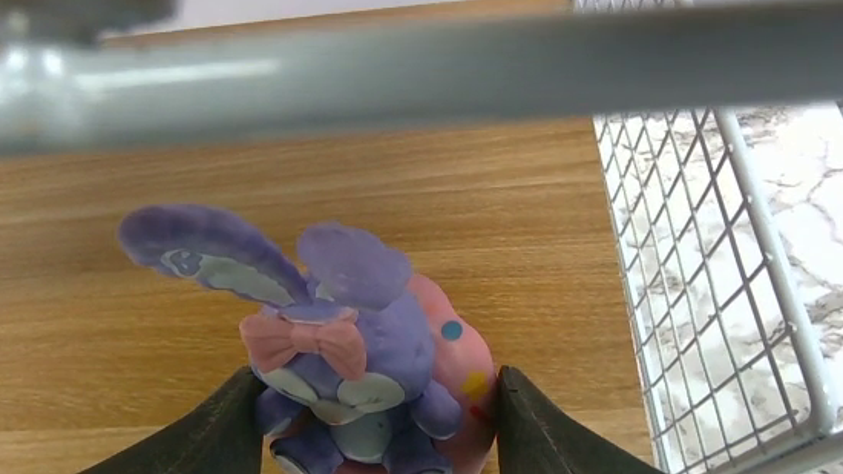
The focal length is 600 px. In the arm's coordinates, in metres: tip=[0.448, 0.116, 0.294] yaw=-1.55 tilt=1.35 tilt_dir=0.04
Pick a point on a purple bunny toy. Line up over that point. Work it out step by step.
Purple bunny toy: pixel (359, 348)
Going straight down, the gripper lands at: (384, 385)
Offset right in the picture ≈ 0.001 m
Offset up in the picture ≈ -0.007 m, after correcting for the viewing angle (in raw pixels, the point is above the landing spot)
Picture right, in the arm's axes = (cos(yaw), sin(yaw)) = (cos(-1.55), sin(-1.55)) = (0.021, -1.000)
Picture up, in the arm's axes = (-sin(yaw), cos(yaw)) = (1.000, 0.021)
Move = offset right · picture right + offset up · picture up = 0.001 · (0.021, -1.000) + (-0.007) · (1.000, 0.021) = (-0.007, -0.001) m
Target = tip + move = (0.448, 0.116) + (-0.007, -0.001) = (0.441, 0.115) m
Distance to move = √((-0.007)² + (-0.001)²) = 0.007 m
Lined up before moving (within 0.02 m)? 0.007 < 0.02, so yes
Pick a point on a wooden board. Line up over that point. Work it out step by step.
Wooden board: pixel (68, 379)
Going straight down, the gripper lands at: (384, 385)
Offset right in the picture ≈ -0.103 m
Offset up in the picture ≈ 0.015 m
Picture right, in the arm's axes = (cos(yaw), sin(yaw)) = (cos(-1.55), sin(-1.55)) = (0.021, -1.000)
Picture up, in the arm's axes = (-sin(yaw), cos(yaw)) = (1.000, 0.021)
Move = offset right · picture right + offset up · picture up = -0.103 · (0.021, -1.000) + 0.015 · (1.000, 0.021) = (0.013, 0.103) m
Target = tip + move = (0.448, 0.116) + (0.013, 0.103) = (0.461, 0.219) m
Distance to move = √(0.013² + 0.103²) = 0.104 m
Lined up before moving (within 0.02 m)? 0.104 ≥ 0.02, so no
